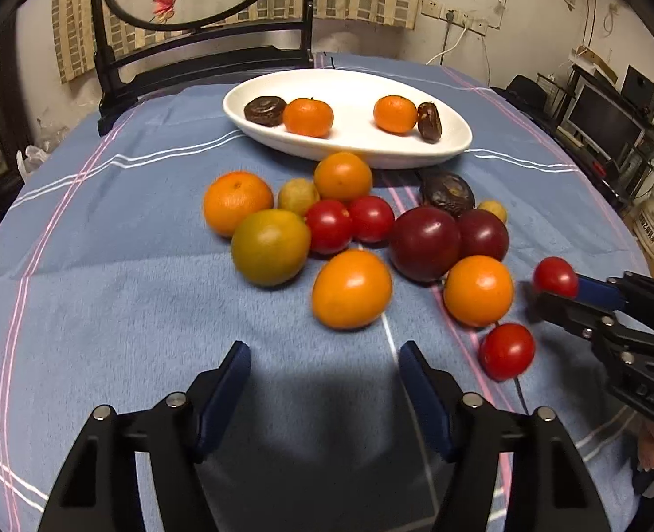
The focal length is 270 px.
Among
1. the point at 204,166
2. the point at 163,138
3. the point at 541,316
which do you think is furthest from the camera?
the point at 163,138

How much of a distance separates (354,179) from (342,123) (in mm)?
135

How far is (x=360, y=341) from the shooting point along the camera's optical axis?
12.7cm

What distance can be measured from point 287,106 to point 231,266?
0.489 feet

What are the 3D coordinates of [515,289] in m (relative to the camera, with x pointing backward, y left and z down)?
(-0.151, -0.127, 0.015)

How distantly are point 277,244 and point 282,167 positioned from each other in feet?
0.351

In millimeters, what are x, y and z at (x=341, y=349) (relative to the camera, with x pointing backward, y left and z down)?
(-124, -7, 39)

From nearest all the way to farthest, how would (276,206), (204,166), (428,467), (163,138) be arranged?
(428,467) → (276,206) → (204,166) → (163,138)

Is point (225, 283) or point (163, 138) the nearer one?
point (225, 283)

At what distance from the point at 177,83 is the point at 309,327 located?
17.74 inches

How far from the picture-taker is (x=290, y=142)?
173 millimetres

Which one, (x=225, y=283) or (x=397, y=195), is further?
(x=397, y=195)

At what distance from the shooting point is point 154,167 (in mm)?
207

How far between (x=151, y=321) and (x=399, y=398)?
0.132 metres

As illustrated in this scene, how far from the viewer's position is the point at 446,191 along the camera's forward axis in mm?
172

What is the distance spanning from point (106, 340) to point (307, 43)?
455 mm

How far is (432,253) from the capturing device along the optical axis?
5.12 inches

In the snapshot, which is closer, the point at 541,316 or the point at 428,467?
the point at 428,467

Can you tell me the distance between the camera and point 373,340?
0.418ft

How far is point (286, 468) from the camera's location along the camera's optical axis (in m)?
0.089

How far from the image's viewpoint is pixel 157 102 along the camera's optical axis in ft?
1.036

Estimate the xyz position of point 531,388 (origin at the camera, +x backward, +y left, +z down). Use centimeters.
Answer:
(-11.1, -11.7, 6.7)

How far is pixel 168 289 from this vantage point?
0.136 metres
